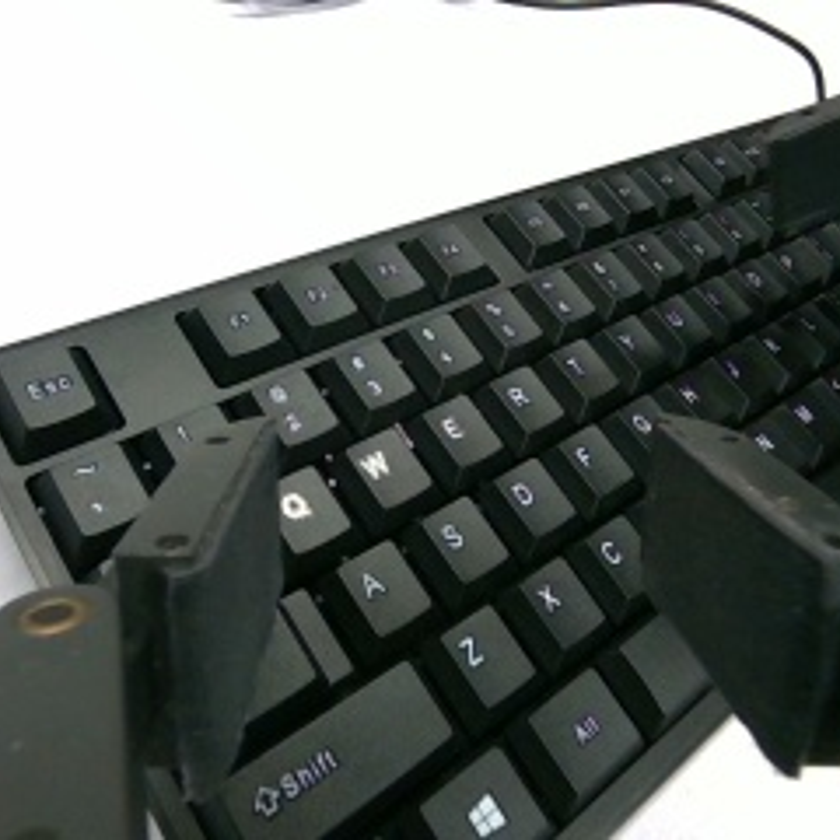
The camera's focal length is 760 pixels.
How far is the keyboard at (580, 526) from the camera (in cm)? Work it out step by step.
Physical size ≈ 13.6 cm
Edge pixels: (483, 205), (657, 781)
Size in the image = √((657 - 483)² + (781 - 205)²) = 602 px
Depth = focal length · physical size / size in the image = 760 · 13.6 / 602 = 17.2 cm
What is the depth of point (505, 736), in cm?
12.6
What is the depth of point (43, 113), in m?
0.198
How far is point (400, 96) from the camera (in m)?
0.248
